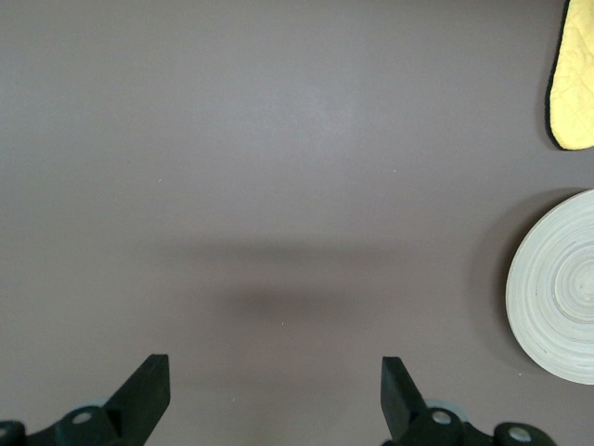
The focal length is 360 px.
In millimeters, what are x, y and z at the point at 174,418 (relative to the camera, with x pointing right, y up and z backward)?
(-200, -306, -570)

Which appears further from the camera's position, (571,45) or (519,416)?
(519,416)

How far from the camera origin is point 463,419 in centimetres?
57.6

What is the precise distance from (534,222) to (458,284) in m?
0.145

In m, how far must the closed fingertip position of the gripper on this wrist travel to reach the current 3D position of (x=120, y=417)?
0.069

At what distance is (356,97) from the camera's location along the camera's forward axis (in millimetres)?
501

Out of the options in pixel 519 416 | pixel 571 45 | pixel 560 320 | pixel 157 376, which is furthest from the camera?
pixel 519 416

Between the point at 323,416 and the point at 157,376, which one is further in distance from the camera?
the point at 323,416

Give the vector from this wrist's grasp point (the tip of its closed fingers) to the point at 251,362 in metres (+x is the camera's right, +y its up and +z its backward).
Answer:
(-0.064, -0.149, -0.393)

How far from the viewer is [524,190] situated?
1.719 ft

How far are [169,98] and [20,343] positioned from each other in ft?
1.436

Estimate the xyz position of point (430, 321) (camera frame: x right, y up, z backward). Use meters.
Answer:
(0.200, -0.146, -0.550)

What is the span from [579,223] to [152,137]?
622mm

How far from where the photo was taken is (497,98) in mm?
505

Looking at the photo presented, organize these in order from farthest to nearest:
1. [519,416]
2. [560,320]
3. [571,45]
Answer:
[519,416] → [560,320] → [571,45]

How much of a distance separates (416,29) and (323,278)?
0.372 metres

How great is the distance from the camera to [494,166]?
518mm

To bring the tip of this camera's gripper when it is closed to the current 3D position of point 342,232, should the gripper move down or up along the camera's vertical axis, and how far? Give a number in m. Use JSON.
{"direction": "up", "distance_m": 0.054}

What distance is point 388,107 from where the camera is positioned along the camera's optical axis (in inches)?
19.84

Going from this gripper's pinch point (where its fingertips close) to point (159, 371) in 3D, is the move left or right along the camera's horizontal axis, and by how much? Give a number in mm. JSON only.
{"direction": "left", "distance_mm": 45}

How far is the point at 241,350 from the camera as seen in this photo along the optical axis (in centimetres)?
55.4

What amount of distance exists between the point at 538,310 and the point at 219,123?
1.770 ft

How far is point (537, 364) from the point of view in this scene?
56.5cm

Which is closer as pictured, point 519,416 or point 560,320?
point 560,320

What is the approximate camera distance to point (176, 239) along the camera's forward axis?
52.8cm

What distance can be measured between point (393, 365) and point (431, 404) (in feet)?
1.706

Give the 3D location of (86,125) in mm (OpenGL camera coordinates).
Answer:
(-300, 142, -502)
